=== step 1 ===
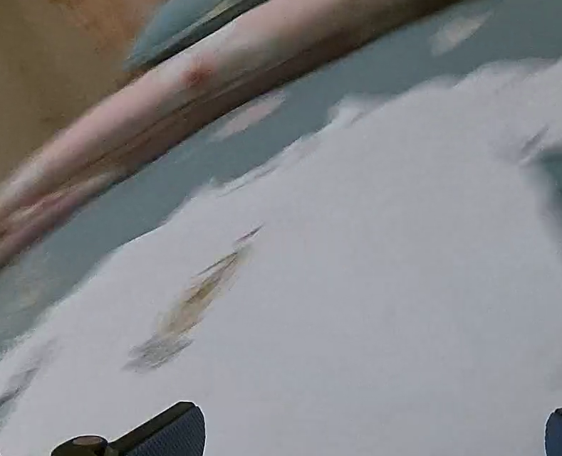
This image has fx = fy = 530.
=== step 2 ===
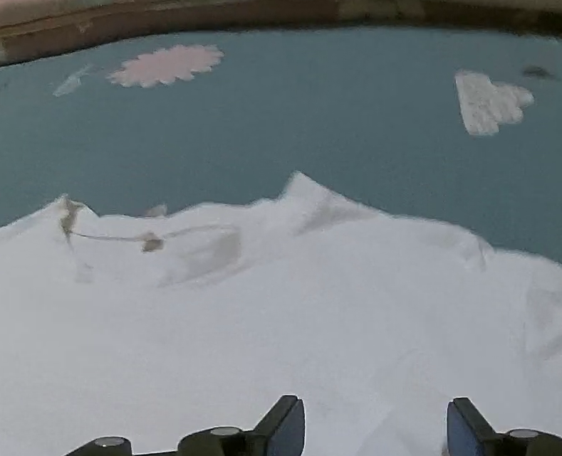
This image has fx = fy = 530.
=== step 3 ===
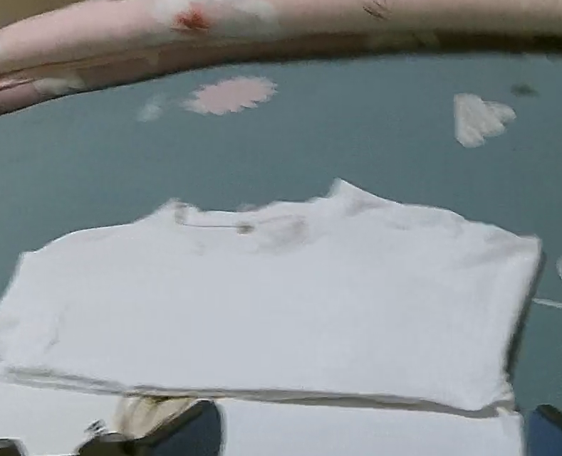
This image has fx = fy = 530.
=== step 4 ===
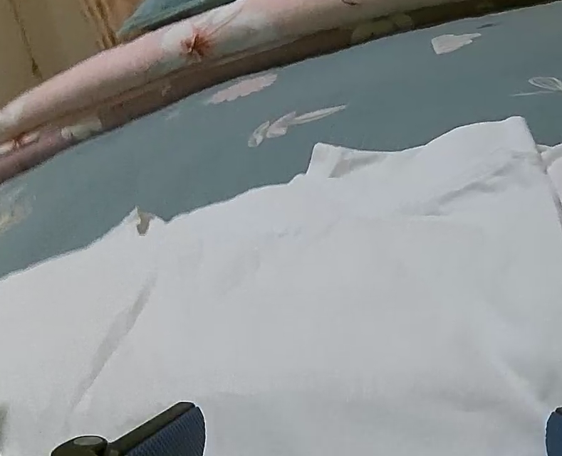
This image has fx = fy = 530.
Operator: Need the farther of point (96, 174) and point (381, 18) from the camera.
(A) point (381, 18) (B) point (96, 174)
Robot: A
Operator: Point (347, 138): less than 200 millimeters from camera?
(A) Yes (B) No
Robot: B
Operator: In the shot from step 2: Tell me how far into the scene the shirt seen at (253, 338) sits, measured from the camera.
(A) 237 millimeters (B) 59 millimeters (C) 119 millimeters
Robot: A
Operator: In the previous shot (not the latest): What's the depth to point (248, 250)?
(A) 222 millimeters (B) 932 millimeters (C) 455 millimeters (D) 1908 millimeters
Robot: C
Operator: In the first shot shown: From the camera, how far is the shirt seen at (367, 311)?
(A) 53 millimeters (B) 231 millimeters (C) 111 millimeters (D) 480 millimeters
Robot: B
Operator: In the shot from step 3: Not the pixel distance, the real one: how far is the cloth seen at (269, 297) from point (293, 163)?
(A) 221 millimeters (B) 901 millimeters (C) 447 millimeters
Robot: A
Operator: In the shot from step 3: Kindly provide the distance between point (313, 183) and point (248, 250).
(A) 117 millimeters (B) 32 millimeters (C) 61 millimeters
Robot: A
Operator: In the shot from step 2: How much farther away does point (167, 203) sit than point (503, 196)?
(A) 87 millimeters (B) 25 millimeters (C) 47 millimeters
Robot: C
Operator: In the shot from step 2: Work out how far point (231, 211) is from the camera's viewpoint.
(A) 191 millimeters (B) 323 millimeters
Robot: B
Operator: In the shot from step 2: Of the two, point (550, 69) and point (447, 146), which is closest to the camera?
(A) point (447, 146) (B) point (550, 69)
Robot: A
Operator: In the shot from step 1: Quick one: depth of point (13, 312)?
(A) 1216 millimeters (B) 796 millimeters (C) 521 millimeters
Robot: B
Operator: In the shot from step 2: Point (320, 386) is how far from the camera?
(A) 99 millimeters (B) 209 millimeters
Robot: B
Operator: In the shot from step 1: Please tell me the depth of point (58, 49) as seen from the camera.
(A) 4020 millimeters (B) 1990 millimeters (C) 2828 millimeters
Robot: C
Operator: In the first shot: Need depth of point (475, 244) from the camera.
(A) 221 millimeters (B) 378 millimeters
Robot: A
